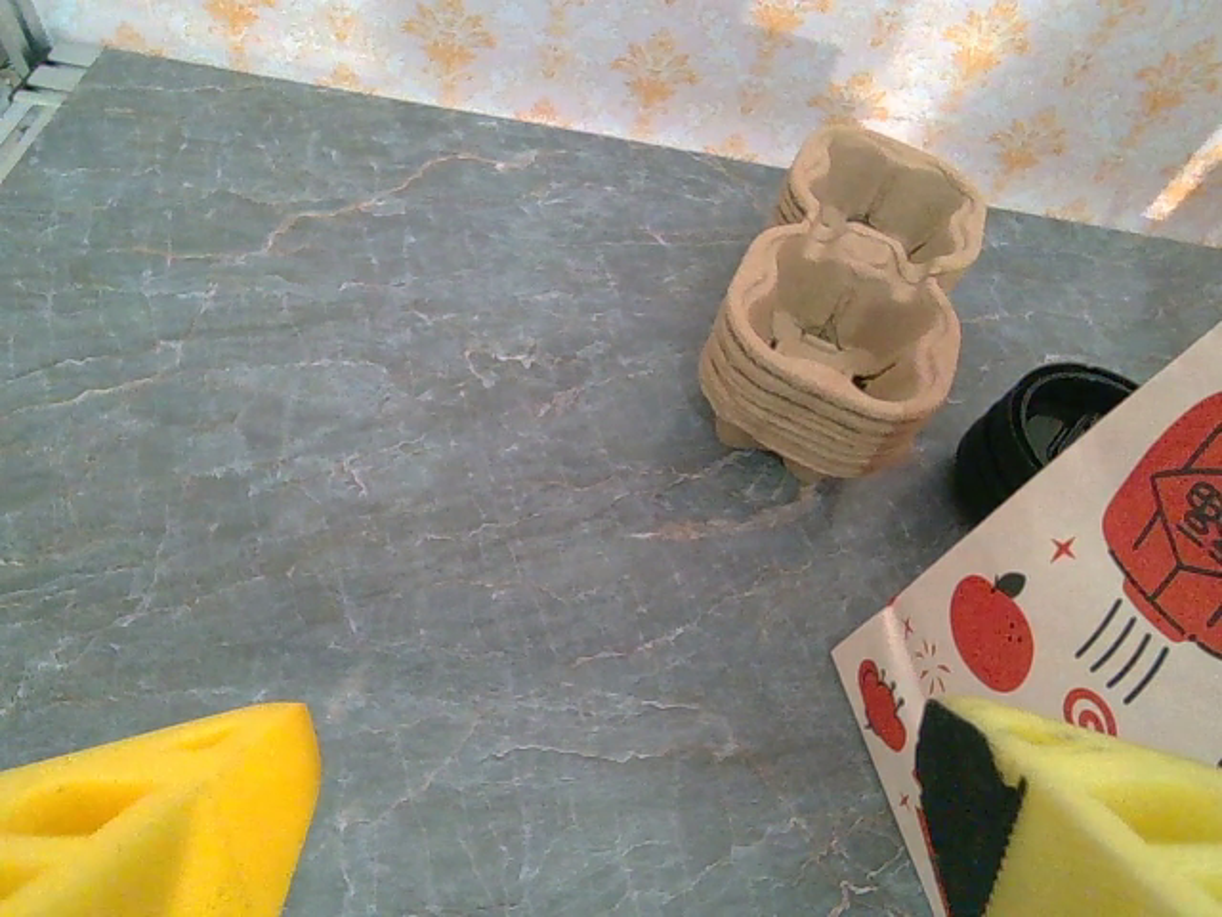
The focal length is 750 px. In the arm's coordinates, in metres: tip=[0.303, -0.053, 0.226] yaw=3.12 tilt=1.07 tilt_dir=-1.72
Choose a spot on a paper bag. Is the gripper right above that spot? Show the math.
Paper bag: pixel (1075, 610)
Going straight down, the gripper lands at: (489, 892)
Error right in the image ≈ 0.145 m
Error up in the image ≈ 0.057 m
Image right, in the arm's axes = (cos(yaw), sin(yaw)) = (cos(3.12), sin(3.12)) = (-1.000, 0.022)
Image up, in the arm's axes = (-sin(yaw), cos(yaw)) = (-0.022, -1.000)
Move = error right × image right + error up × image up = 0.145 × (-1.000, 0.022) + 0.057 × (-0.022, -1.000) = (-0.146, -0.054) m
Target = tip + move = (0.303, -0.053) + (-0.146, -0.054) = (0.157, -0.107) m
Distance to move = √((-0.146)² + (-0.054)²) = 0.156 m
Lined up (within 0.02 m)? 0.156 ≥ 0.02, so no
